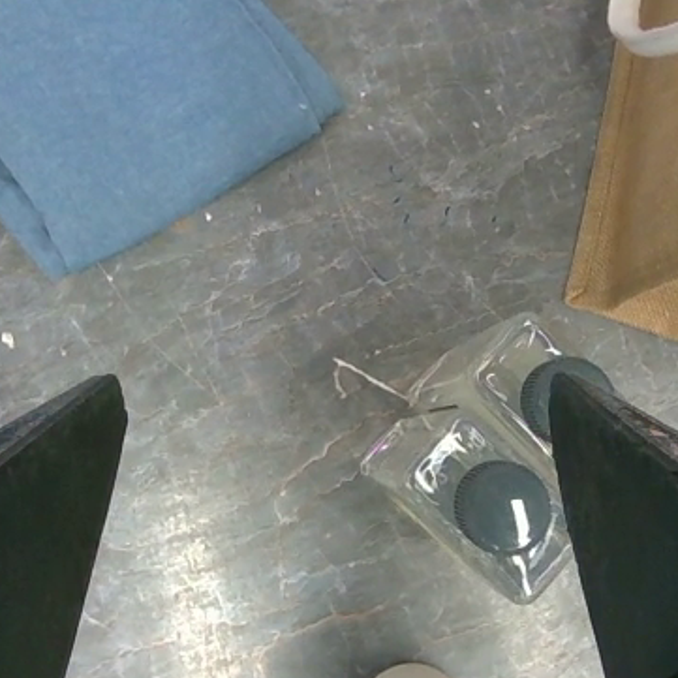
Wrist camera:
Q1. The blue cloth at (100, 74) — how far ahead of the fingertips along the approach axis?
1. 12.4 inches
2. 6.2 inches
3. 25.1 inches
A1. 1

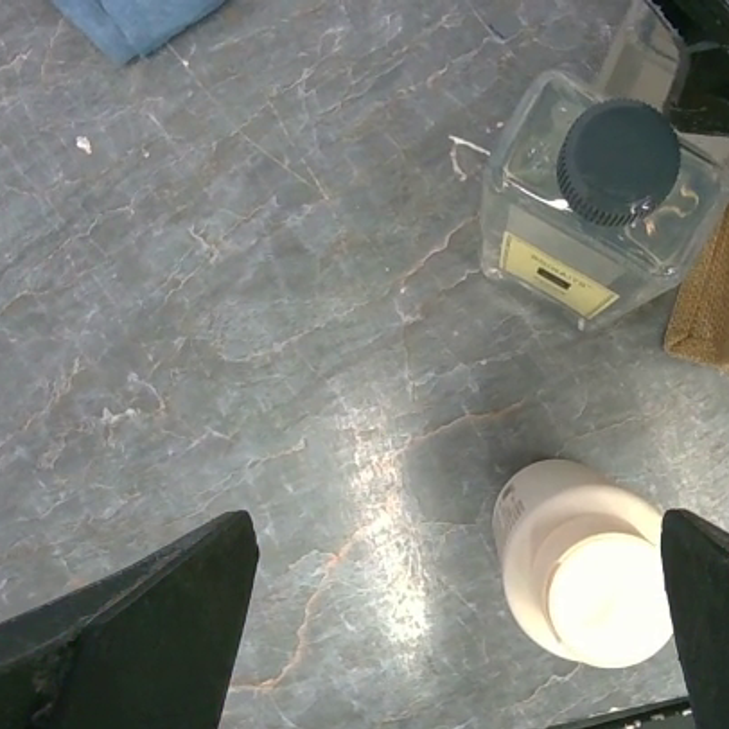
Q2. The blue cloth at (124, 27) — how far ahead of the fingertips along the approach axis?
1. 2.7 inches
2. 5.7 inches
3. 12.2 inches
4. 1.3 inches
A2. 3

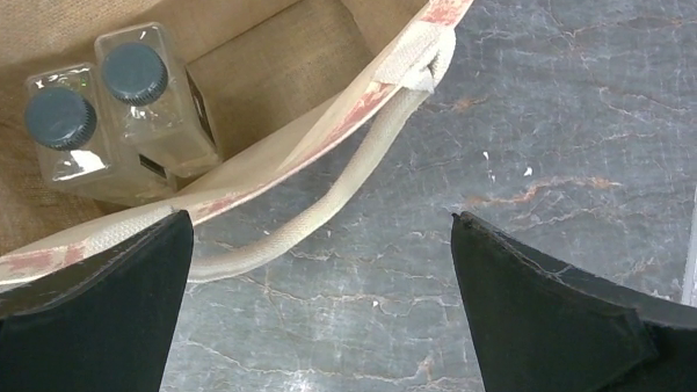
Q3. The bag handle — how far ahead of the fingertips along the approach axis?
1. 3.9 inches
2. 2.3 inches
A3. 2

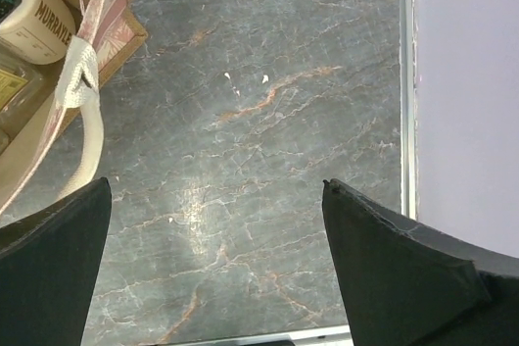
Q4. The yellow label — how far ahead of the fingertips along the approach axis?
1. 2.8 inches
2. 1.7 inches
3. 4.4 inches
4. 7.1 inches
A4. 4

